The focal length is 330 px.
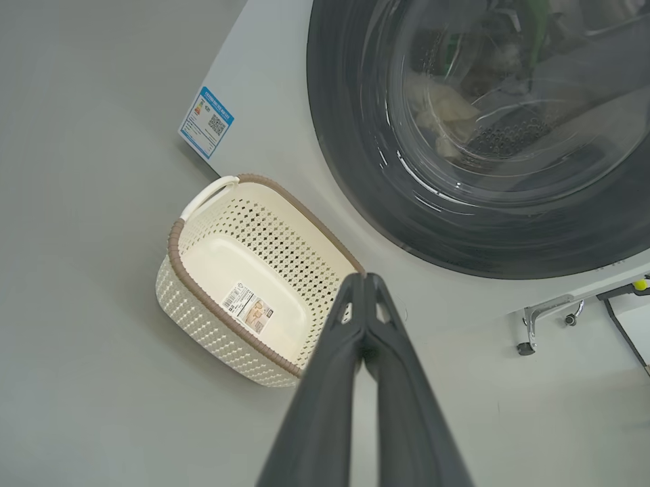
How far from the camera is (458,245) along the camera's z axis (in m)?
0.436

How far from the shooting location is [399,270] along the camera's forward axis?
21.56 inches

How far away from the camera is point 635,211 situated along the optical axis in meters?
0.327

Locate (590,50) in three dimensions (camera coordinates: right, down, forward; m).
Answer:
(0.277, -0.204, 0.305)

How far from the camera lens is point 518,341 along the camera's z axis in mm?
1181

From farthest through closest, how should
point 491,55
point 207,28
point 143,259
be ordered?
point 207,28
point 143,259
point 491,55

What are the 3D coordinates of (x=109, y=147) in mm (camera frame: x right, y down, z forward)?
(-335, -149, 538)

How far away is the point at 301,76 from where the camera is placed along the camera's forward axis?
437 mm

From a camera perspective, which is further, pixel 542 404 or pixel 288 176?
pixel 542 404

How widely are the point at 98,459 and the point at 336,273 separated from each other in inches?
14.56

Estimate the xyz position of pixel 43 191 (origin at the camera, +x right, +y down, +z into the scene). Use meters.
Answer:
(-0.367, -0.069, 0.455)

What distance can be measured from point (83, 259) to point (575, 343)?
2115mm

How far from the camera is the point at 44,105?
1.655 feet

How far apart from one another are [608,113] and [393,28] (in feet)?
0.855

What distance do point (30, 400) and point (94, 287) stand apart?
0.135m

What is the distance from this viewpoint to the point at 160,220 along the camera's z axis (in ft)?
1.748

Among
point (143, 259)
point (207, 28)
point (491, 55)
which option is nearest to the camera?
point (491, 55)

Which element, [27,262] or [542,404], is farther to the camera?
[542,404]

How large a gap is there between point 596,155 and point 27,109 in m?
0.756

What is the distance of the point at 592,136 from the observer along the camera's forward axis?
342mm

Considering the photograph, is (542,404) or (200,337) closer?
(200,337)

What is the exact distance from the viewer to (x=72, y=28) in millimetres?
592

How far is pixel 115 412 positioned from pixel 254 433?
0.574ft
